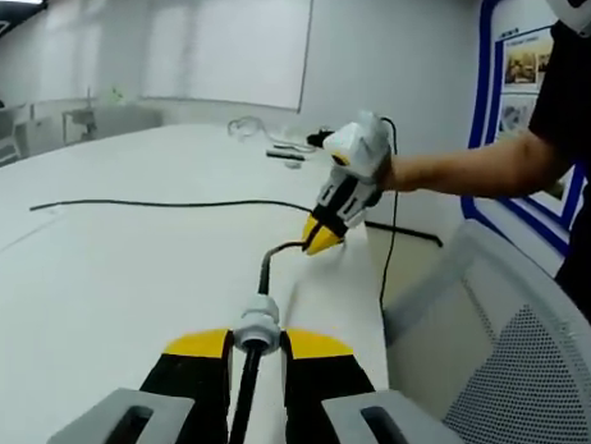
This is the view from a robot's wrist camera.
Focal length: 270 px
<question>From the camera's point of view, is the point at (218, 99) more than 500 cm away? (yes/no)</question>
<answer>No.</answer>
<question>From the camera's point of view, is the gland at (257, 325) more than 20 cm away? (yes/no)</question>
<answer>No.</answer>
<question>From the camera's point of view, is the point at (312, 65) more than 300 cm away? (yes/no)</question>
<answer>No.</answer>
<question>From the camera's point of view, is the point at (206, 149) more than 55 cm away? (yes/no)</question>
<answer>Yes.</answer>
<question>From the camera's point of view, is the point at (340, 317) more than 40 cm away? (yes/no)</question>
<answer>No.</answer>
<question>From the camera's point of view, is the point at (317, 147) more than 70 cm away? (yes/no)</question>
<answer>Yes.</answer>
